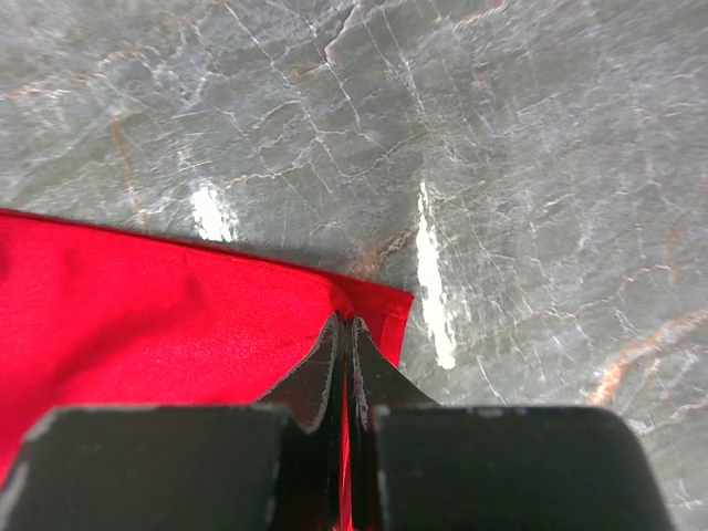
lateral correction for the red cloth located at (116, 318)	left
